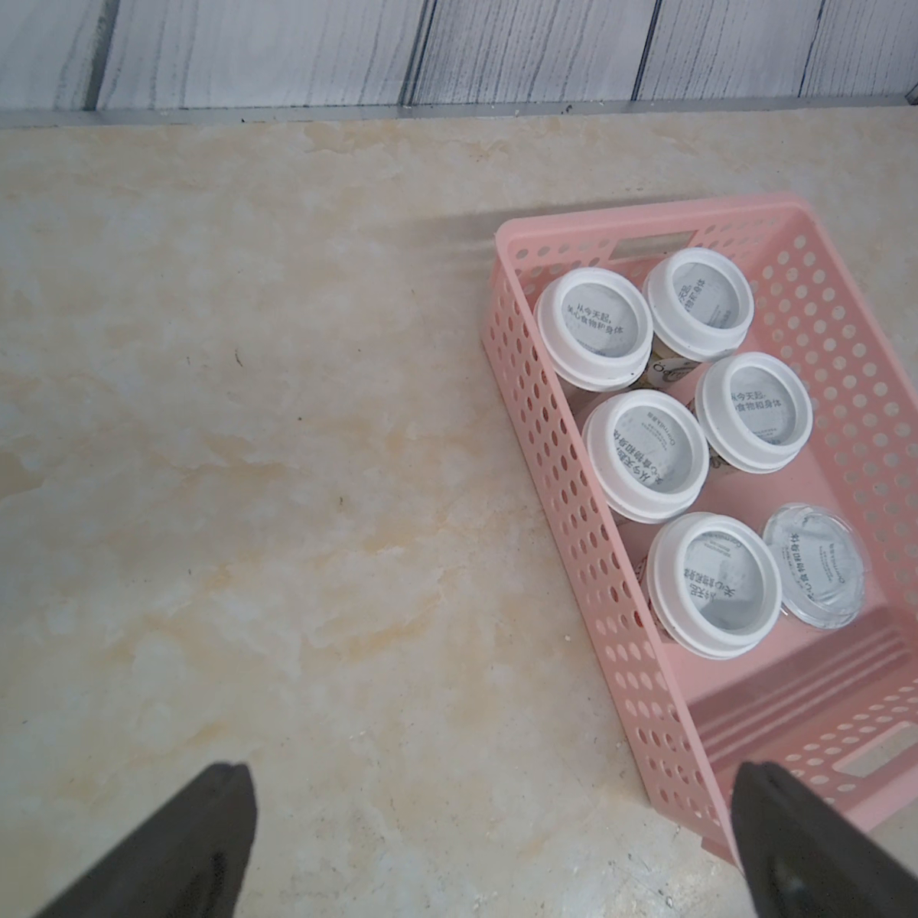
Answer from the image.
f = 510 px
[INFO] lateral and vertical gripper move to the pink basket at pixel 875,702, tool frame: right 25 cm, down 18 cm
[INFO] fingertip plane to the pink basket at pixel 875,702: 17 cm
